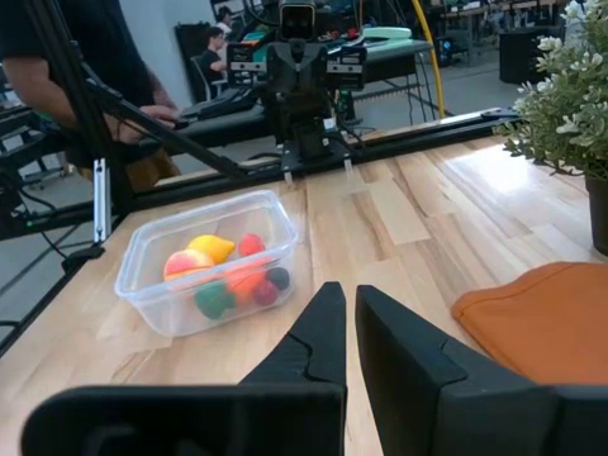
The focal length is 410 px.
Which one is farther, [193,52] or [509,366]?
[193,52]

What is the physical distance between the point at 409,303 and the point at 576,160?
17.5 cm

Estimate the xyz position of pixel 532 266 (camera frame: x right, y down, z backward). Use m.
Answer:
(0.210, 0.036, -0.376)

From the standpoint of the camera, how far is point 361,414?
272 mm

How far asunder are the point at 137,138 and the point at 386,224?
0.526 metres

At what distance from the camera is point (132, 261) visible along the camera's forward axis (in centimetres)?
40.5

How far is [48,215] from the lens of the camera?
0.801m

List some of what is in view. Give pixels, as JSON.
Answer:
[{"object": "person", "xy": [89, 51]}]

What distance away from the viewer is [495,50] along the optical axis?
5389mm

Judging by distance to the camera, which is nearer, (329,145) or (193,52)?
(329,145)

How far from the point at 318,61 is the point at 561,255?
355 millimetres

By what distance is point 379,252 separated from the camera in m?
0.454

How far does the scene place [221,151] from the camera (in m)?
1.081

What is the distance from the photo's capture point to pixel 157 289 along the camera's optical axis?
342 millimetres

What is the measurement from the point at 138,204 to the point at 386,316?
754 mm

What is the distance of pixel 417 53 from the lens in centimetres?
98.6

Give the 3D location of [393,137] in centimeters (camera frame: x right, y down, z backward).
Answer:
(17.0, -17.2, -78.5)

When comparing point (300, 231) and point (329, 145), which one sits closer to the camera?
point (300, 231)
